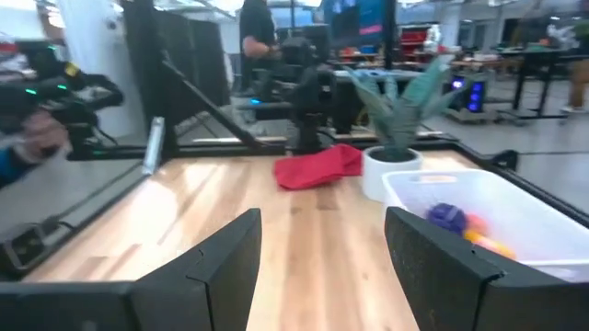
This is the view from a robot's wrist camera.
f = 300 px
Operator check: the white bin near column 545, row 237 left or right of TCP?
right

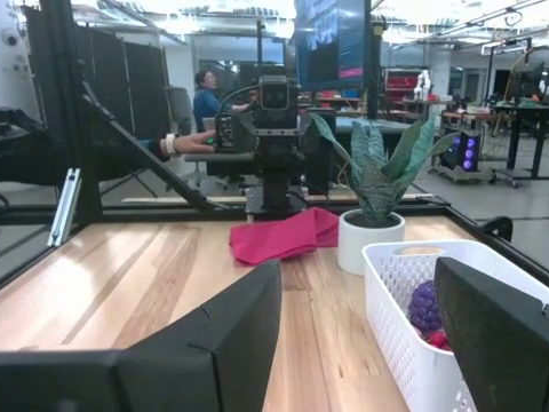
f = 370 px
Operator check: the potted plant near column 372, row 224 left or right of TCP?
right

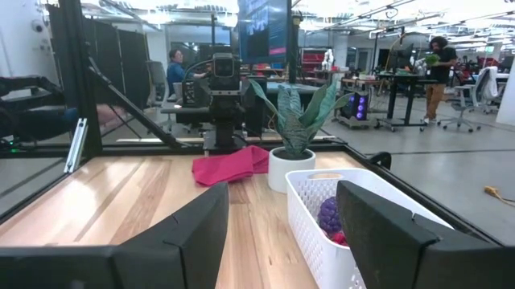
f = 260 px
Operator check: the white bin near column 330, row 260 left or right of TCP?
right

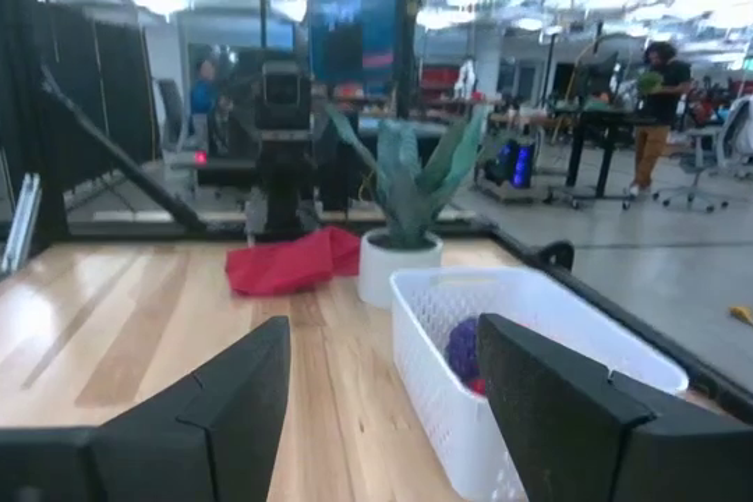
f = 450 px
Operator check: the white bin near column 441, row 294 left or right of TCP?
right

